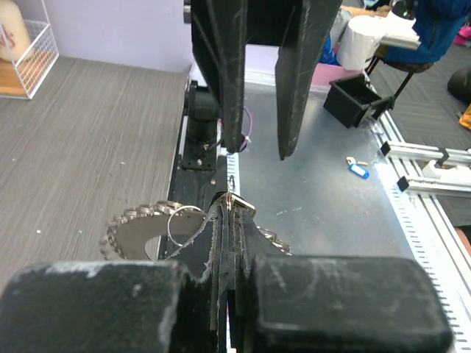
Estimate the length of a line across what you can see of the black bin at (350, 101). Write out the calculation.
Real size ≈ 15.8 cm
Opposite edges: (330, 84), (378, 117)
Size in the image = √((378 - 330)² + (117 - 84)²) = 58 px
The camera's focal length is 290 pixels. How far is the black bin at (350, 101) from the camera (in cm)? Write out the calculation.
Distance from the camera = focal length × real size / size in the image = 290 × 15.8 / 58 = 79.0 cm
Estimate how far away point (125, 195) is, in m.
0.52
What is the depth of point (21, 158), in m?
0.53
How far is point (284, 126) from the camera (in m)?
0.15
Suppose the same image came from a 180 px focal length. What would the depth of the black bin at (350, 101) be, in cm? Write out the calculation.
Distance from the camera = focal length × real size / size in the image = 180 × 15.8 / 58 = 49.0 cm
